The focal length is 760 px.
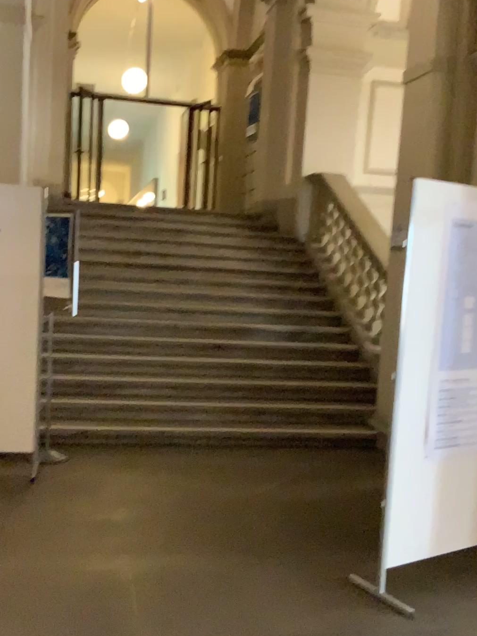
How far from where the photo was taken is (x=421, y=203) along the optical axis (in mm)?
3596

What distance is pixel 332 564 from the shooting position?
3.84 m

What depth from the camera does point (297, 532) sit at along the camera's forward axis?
4276 mm

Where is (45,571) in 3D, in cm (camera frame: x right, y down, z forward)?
(-91, 120, 353)

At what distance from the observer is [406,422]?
3500 millimetres

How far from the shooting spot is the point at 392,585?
3.61m

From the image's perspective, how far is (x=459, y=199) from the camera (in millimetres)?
3607

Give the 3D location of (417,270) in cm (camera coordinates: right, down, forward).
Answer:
(82, -22, 351)

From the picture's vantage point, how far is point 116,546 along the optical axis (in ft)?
12.8

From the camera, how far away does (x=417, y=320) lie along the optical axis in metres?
3.49

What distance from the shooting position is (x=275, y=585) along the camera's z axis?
3.54 m
